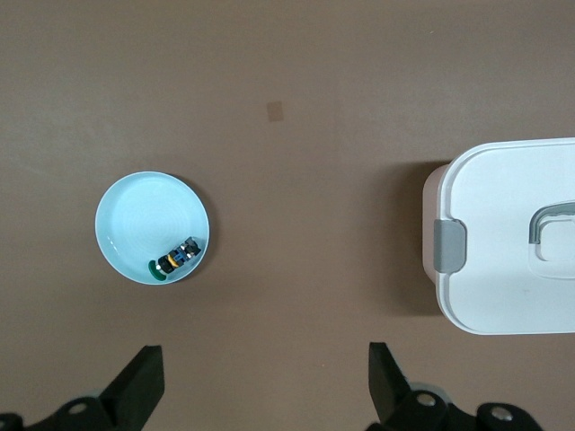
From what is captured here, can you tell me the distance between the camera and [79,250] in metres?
0.59

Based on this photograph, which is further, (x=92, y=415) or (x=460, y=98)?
(x=460, y=98)

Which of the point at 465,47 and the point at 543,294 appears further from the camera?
the point at 465,47

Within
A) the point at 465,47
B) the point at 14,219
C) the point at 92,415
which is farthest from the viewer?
the point at 14,219

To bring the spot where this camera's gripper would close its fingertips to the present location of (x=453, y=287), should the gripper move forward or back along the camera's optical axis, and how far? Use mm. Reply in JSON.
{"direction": "forward", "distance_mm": 262}

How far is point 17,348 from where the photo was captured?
0.62 metres

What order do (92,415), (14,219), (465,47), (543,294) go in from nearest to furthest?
(92,415) → (543,294) → (465,47) → (14,219)

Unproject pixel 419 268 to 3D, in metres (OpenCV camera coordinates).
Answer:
(0.214, 0.082, 0.578)

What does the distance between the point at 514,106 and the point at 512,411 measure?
0.57 m

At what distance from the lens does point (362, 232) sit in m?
0.57

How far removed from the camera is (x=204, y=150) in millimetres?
557

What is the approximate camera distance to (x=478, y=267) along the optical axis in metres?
0.42

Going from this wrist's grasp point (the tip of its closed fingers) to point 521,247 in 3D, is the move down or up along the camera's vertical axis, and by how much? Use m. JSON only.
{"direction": "up", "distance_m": 0.028}

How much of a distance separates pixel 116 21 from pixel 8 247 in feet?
1.36

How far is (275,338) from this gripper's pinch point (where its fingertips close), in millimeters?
461

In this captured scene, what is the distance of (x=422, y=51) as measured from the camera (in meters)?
0.53

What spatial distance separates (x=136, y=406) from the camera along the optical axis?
12.2 centimetres

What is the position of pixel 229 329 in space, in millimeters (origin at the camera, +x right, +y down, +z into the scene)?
(-105, 191, 601)

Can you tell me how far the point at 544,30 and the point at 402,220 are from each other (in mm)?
351

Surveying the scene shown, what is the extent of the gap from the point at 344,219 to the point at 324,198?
4.7cm

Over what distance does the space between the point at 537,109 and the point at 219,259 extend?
558 millimetres

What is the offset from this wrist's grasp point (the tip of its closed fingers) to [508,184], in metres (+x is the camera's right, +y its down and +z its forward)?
(0.268, -0.103, 0.243)

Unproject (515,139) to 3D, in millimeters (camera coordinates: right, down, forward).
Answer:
(354, -126, 543)

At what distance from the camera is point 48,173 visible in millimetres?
569

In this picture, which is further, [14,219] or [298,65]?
[14,219]

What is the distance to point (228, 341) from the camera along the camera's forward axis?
1.983 feet

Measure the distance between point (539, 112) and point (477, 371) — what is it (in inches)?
17.35
